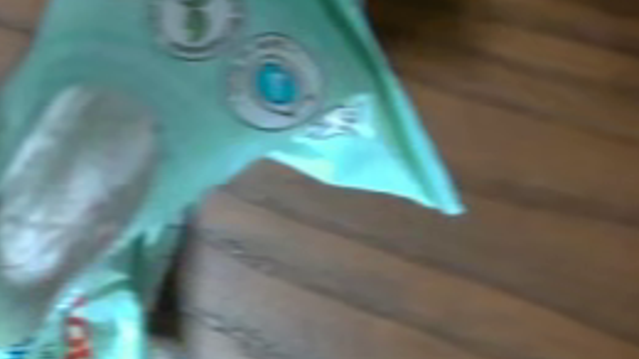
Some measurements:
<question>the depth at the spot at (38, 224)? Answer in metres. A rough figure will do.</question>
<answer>0.12 m</answer>
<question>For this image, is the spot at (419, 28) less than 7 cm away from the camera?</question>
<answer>No</answer>
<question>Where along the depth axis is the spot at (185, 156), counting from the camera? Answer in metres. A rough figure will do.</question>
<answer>0.11 m</answer>
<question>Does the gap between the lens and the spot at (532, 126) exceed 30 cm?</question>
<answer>No</answer>
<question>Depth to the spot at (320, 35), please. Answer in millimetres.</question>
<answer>118 mm</answer>
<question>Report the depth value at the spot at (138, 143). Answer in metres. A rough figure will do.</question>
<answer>0.11 m</answer>
